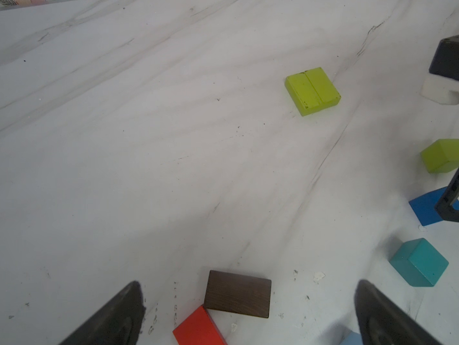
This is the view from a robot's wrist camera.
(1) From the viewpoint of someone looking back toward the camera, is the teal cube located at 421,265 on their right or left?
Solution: Left
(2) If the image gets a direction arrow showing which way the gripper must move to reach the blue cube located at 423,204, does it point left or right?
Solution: Right
